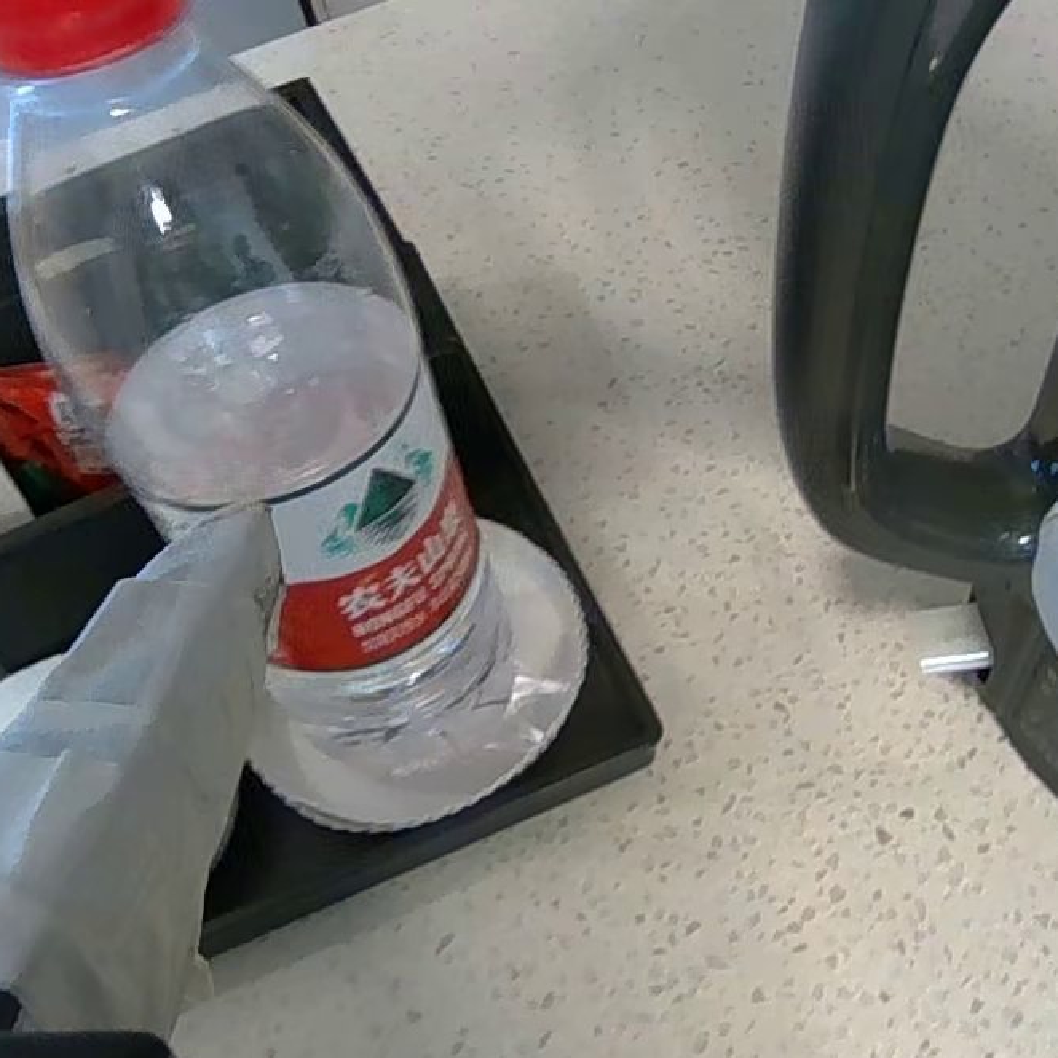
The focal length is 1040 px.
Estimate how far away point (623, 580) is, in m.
0.325
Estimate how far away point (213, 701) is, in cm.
11.0
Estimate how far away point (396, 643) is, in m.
0.236
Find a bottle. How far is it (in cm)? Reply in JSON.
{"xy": [221, 313], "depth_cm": 17.0}
